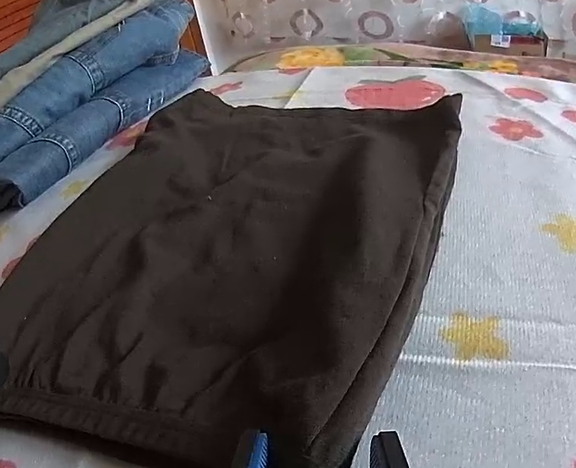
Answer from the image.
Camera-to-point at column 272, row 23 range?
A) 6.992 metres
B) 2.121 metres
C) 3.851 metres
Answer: B
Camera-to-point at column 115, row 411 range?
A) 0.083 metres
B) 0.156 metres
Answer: B
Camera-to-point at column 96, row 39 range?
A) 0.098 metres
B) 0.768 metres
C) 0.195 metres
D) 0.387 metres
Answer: D
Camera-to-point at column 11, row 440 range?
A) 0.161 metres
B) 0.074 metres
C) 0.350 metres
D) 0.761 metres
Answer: A
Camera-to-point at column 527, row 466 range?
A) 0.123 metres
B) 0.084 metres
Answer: A
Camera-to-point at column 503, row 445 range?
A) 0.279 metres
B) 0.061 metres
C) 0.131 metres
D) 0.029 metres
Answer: C
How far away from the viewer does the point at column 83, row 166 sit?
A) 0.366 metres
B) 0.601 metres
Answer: A
